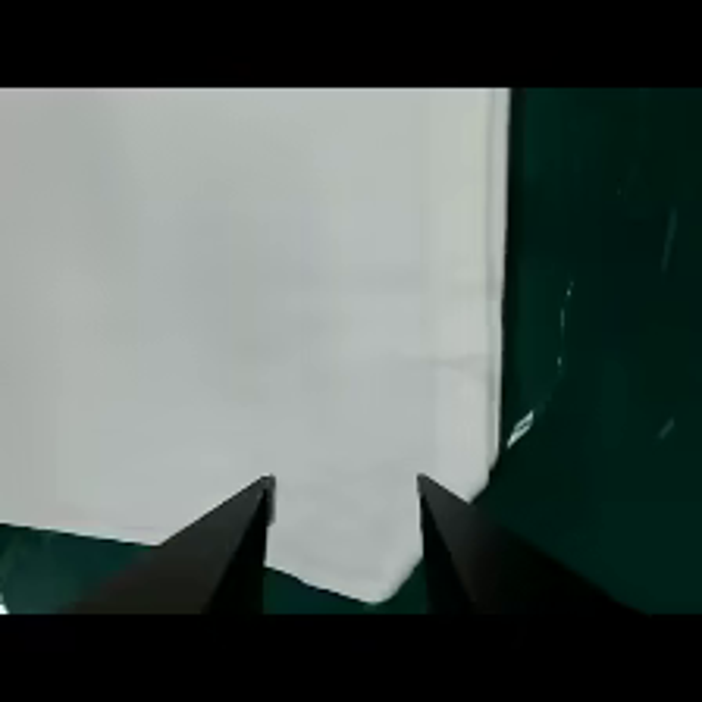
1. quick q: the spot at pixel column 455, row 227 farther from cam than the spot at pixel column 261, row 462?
No.
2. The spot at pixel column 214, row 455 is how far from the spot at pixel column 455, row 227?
The actual distance between the spot at pixel column 455, row 227 and the spot at pixel column 214, row 455 is close to 6.2 in.
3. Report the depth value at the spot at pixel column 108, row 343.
The camera is separated from the spot at pixel column 108, row 343 by 13.7 in.
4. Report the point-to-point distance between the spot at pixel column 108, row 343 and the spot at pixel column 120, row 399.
Taking depth into account, the spot at pixel column 108, row 343 and the spot at pixel column 120, row 399 are 1.2 in apart.
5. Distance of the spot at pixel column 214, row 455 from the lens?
The depth of the spot at pixel column 214, row 455 is 13.9 in.
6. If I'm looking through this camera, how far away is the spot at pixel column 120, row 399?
The spot at pixel column 120, row 399 has a depth from the camera of 14.1 in.
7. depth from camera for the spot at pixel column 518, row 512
The spot at pixel column 518, row 512 sits 12.4 in from the camera.
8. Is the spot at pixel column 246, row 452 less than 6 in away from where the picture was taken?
No.
